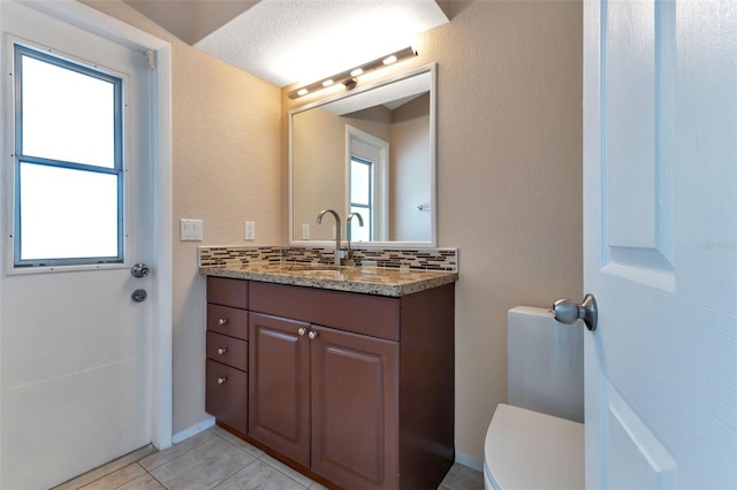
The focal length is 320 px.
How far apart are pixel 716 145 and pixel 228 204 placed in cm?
195

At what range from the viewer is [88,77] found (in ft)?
4.68

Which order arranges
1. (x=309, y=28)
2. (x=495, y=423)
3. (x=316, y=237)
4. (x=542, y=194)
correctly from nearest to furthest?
(x=495, y=423)
(x=542, y=194)
(x=309, y=28)
(x=316, y=237)

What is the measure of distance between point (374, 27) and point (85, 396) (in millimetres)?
2138

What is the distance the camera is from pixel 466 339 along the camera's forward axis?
1458mm

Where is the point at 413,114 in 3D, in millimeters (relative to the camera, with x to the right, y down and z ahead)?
(230, -661, 1618)

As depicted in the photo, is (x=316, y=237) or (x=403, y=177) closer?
(x=403, y=177)

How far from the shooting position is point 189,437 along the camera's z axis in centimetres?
168

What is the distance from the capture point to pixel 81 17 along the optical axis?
1330 mm

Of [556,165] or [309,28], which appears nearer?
[556,165]

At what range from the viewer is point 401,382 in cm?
110

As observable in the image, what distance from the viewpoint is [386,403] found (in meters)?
1.11

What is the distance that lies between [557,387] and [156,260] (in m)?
1.84

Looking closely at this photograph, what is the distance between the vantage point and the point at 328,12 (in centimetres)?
142

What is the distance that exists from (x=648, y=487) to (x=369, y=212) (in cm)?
154

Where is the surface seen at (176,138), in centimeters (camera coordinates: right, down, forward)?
(-98, -55, 164)

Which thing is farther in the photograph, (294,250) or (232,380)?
(294,250)

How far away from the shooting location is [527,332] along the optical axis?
1.21 metres

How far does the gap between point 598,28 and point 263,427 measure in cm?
178

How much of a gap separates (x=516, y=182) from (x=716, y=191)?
116cm

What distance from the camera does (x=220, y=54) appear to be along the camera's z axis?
1764 millimetres

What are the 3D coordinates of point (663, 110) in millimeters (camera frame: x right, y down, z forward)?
(316, -144, 343)

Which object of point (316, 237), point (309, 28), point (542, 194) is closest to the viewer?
point (542, 194)
